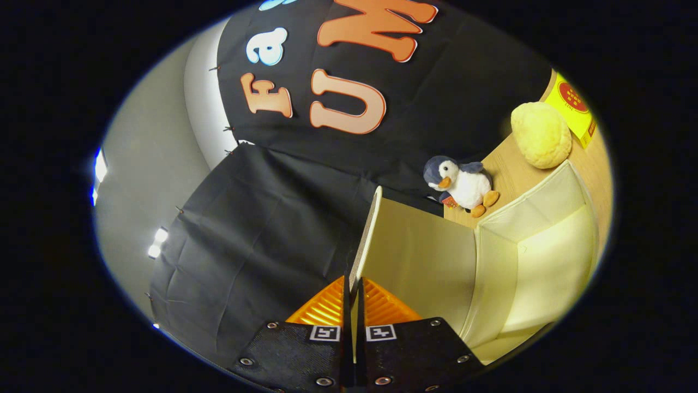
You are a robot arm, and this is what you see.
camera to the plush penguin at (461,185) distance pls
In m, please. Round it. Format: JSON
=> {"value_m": 0.40}
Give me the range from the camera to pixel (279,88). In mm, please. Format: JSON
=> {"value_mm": 571}
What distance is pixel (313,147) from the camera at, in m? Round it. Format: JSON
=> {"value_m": 0.91}
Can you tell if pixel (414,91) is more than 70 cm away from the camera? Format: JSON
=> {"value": false}
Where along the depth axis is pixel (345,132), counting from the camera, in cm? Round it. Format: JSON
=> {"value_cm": 73}
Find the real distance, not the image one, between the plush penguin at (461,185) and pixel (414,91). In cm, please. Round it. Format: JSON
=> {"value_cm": 37}
